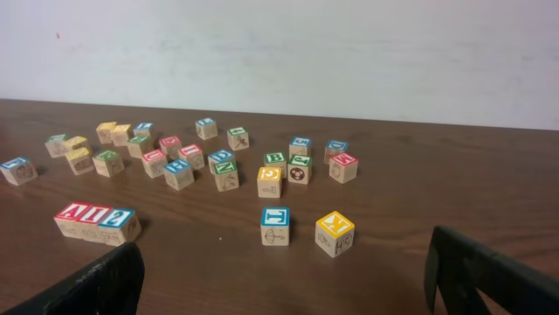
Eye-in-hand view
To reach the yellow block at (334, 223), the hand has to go right.
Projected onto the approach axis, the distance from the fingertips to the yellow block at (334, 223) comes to 171 millimetres.
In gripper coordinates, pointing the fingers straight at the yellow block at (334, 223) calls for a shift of 60 millimetres to the right and 117 millimetres down.
